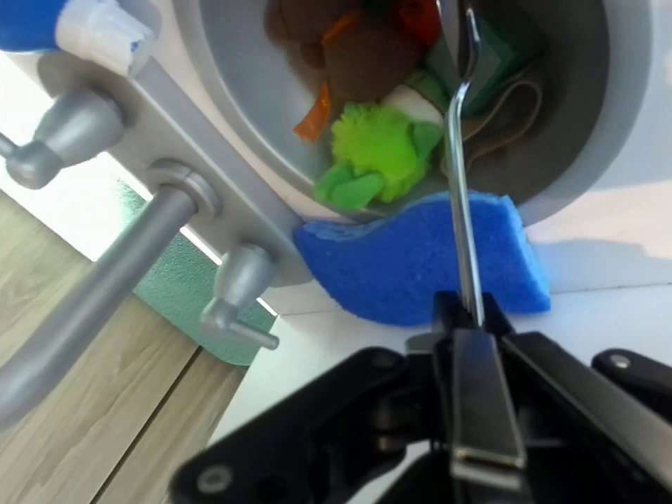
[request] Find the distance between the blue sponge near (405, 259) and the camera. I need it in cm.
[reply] About 23 cm.
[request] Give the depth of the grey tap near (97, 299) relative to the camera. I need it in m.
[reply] Maybe 0.22 m.
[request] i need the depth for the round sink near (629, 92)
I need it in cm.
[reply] Around 14 cm.
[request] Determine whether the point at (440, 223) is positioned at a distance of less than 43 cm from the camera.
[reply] yes
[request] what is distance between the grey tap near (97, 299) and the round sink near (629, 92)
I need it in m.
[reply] Close to 0.21 m.
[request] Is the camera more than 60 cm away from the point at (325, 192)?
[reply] no
